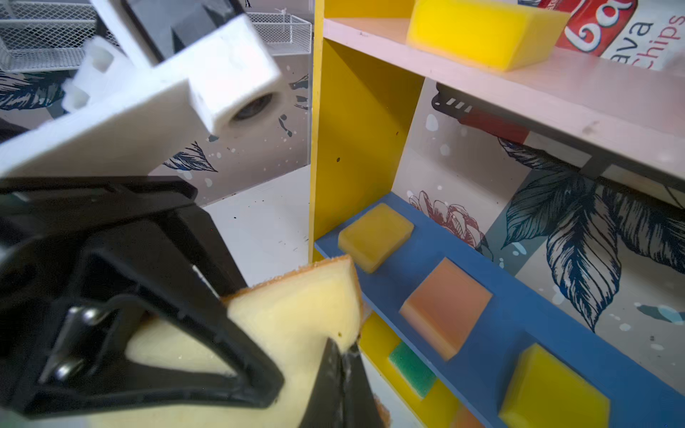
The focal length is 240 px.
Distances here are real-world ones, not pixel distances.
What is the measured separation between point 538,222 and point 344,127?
40.5cm

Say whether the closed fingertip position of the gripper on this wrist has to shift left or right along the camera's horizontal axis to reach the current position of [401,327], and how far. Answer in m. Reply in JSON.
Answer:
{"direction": "right", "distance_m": 0.076}

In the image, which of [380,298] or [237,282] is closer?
[237,282]

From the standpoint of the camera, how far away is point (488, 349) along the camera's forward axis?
29.2 centimetres

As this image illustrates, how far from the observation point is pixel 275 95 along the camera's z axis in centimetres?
9.2

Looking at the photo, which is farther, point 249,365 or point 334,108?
point 334,108

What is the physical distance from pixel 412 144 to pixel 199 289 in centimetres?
56.0

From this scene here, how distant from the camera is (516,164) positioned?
0.434 meters

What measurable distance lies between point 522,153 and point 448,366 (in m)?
0.356

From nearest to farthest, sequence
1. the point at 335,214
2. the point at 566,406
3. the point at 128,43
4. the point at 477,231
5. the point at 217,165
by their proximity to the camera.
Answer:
the point at 128,43, the point at 566,406, the point at 335,214, the point at 477,231, the point at 217,165

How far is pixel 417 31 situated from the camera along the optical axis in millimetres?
163

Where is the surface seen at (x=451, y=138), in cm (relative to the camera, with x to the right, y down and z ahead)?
(22.9, -14.0, 50.1)

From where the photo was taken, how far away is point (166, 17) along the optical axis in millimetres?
70

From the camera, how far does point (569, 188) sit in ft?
1.285

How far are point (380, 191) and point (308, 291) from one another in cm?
37.7

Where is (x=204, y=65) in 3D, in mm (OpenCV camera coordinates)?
(-42, -41, 73)

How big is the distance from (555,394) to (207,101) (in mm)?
364

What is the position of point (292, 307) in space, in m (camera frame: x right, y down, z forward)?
(-0.018, 0.034, 0.090)

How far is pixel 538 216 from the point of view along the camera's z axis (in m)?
0.437

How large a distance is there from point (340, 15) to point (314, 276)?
0.693 feet

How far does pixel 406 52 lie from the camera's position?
0.159 metres

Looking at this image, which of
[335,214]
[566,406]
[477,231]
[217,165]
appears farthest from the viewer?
[217,165]

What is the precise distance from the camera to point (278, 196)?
25.90 inches

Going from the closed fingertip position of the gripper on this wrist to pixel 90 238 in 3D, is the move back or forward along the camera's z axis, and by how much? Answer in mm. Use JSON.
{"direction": "back", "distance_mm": 24}

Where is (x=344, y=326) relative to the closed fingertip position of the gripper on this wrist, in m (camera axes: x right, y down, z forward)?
(0.002, -0.010, -0.005)

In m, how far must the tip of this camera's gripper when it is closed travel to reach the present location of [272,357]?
0.025

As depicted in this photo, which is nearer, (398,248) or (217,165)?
(398,248)
